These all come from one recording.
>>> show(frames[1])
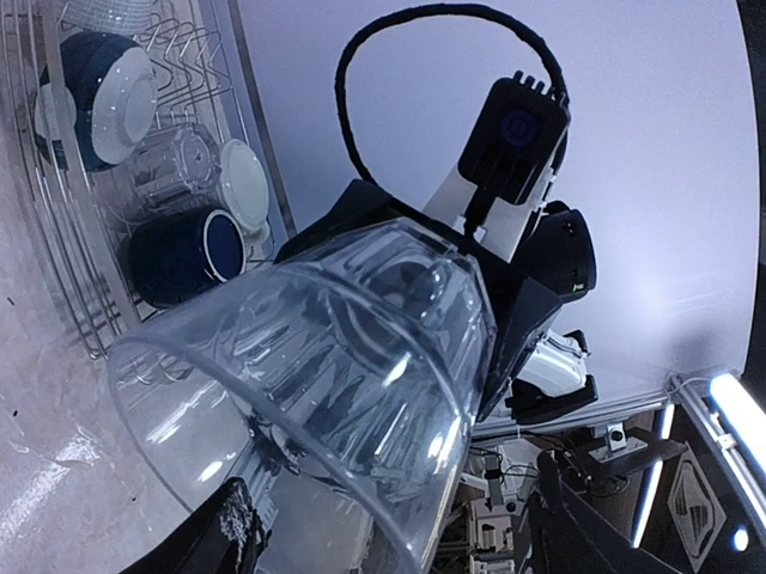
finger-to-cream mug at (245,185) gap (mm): 389
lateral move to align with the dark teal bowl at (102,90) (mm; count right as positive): -187
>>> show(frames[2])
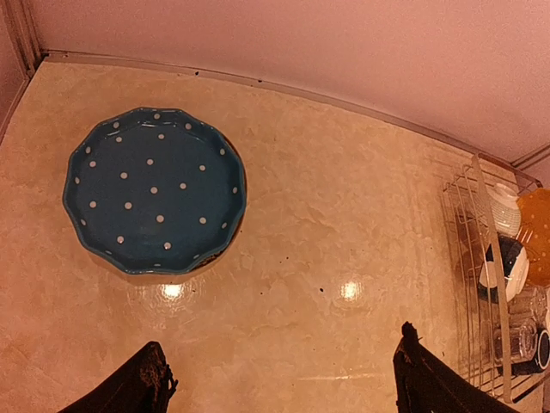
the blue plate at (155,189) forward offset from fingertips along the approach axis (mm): 221
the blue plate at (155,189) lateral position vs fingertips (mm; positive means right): -129
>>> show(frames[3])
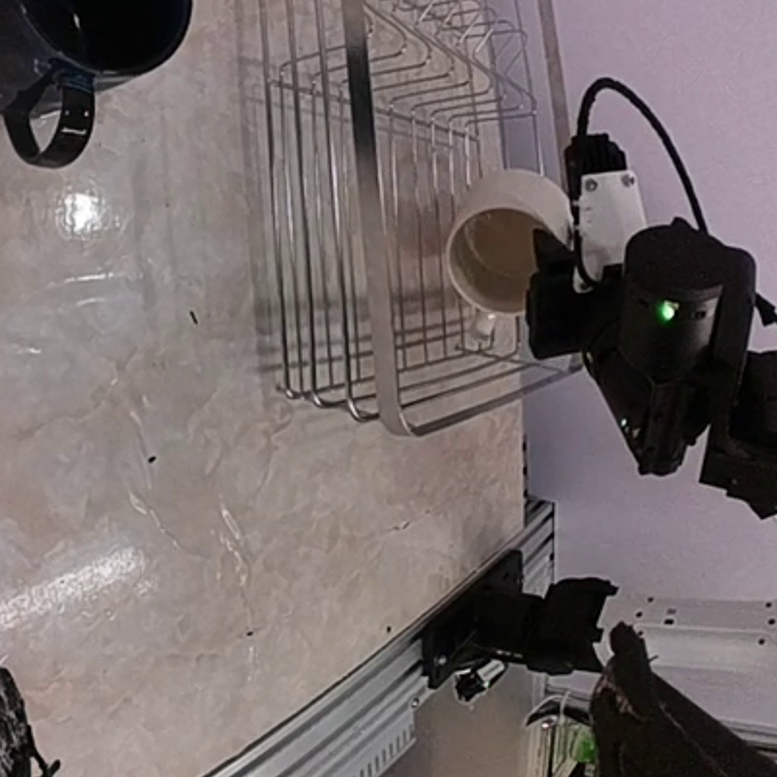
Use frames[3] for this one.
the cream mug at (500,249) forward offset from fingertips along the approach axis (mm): 414
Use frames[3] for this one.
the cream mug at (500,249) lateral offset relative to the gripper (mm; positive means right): 150
